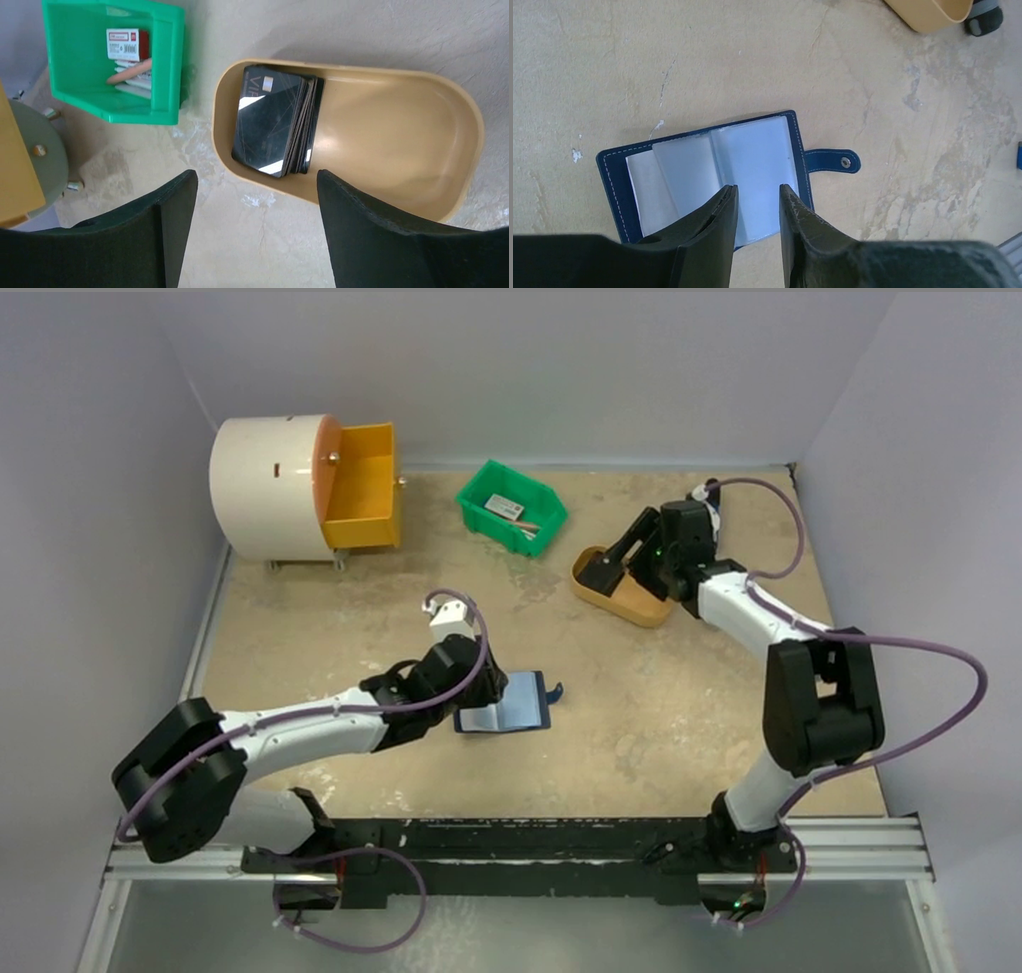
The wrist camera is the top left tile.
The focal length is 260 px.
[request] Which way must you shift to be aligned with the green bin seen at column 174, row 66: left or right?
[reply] Left.
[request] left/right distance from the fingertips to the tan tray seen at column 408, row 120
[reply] Around 10.8cm right.
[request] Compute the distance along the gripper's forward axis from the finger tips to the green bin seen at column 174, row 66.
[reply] The green bin seen at column 174, row 66: 15.0cm.
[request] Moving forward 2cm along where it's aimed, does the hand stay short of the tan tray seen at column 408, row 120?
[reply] yes
